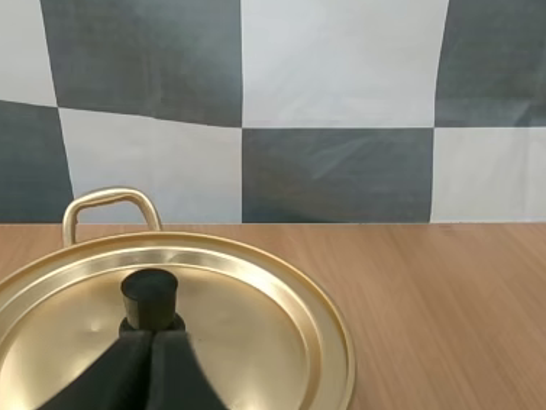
The z-distance from the camera to the spot at x=32, y=165 is 49.0 cm.
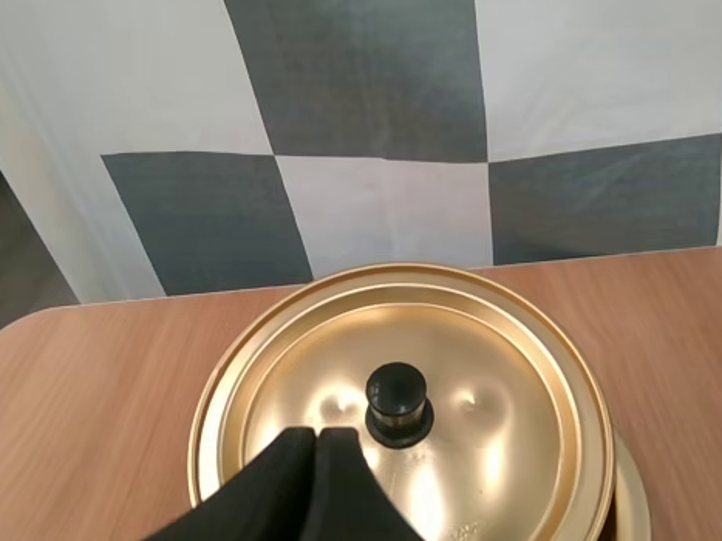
The z-distance from the camera to the knob at x=398, y=401 is 22.2 cm.
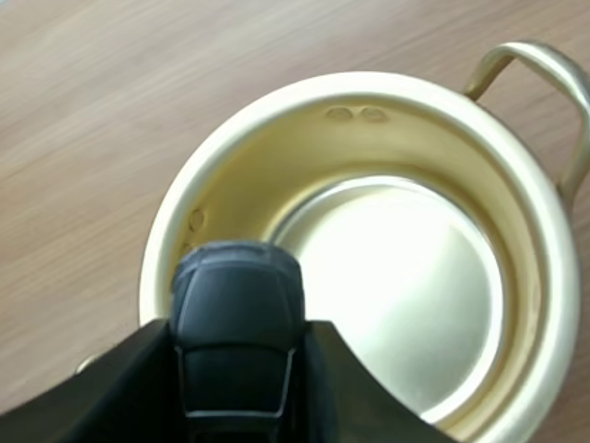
The z-distance from the camera to the pot at x=257, y=153 is 24.8 cm.
